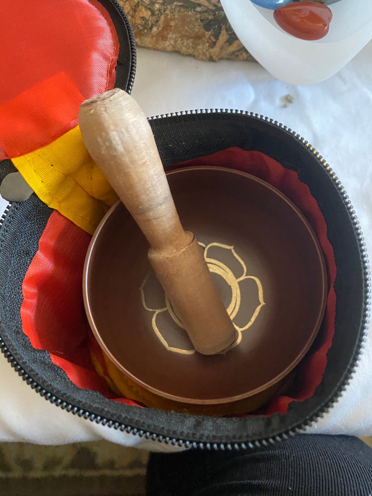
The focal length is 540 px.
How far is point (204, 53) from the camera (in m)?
0.318
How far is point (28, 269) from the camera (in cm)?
25.0
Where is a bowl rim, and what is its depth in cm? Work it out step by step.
Location: (217, 400)
Endpoints: (100, 346), (322, 253)
Apparent span = sqrt((322 - 100)**2 + (346 - 253)**2) = 241 px
Real span ~ 11.4 cm
Distance = focal length * real span / apparent span = 540 * 11.4 / 241 = 25.5 cm
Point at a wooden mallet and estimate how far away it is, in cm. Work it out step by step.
Location: (156, 215)
Endpoints: (98, 96), (221, 350)
Apparent span = sqrt((221 - 98)**2 + (350 - 96)**2) = 282 px
Real span ~ 12.2 cm
Distance = focal length * real span / apparent span = 540 * 12.2 / 282 = 23.4 cm
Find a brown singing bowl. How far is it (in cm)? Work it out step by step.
Location: (246, 284)
Endpoints: (111, 367), (307, 224)
Apparent span = sqrt((307 - 111)**2 + (367 - 224)**2) = 243 px
Real span ~ 12.6 cm
Distance = focal length * real span / apparent span = 540 * 12.6 / 243 = 28.0 cm
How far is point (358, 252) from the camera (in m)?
0.225
